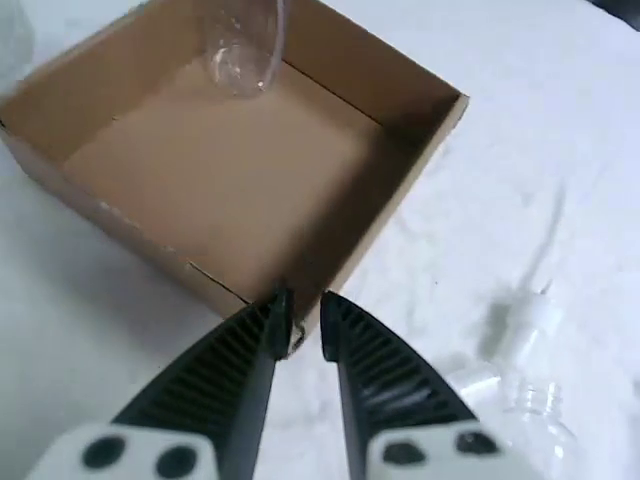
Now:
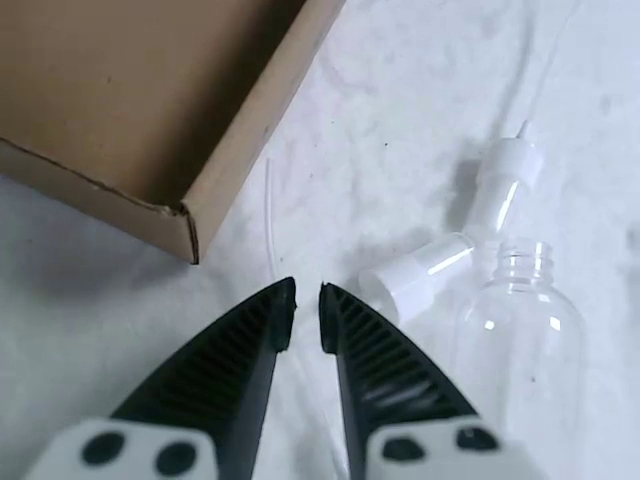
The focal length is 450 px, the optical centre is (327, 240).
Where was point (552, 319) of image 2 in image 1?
[557, 448]
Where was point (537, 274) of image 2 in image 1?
[548, 409]
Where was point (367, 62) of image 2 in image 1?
[428, 216]
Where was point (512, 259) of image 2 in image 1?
[529, 393]
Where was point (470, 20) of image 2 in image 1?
[512, 191]
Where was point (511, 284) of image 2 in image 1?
[527, 413]
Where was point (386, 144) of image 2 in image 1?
[436, 283]
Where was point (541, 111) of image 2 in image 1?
[565, 271]
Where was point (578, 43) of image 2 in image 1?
[601, 217]
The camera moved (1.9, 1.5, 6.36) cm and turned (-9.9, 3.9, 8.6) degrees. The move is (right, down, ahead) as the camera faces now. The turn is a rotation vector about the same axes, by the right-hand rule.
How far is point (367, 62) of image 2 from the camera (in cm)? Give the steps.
Match in image 1: (428, 216)
Lens distortion: small
Corrected for the turn = (428, 216) rotated by (9.9, -3.9, -8.6) degrees = (388, 125)
Parallax in y = 125 - 62 = 63 px
Pixels from centre = 125 - 240 = -115 px
Depth = (focal length · move down - pixels from centre · move ahead) / parallax = (450 · 1.5 - (-115) · 6.36) / 63 = (675 - (-731.4)) / 63 = 1406.4 / 63 = 22.3 cm
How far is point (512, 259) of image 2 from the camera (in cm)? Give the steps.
Match in image 1: (529, 393)
Lens distortion: small
Corrected for the turn = (529, 393) rotated by (9.9, -3.9, -8.6) degrees = (500, 280)
Parallax in y = 280 - 259 = 21 px
Pixels from centre = 280 - 240 = 40 px
Depth = (focal length · move down - pixels from centre · move ahead) / parallax = (450 · 1.5 - 40 · 6.36) / 21 = (675 - 254.4) / 21 = 420.6 / 21 = 20.0 cm
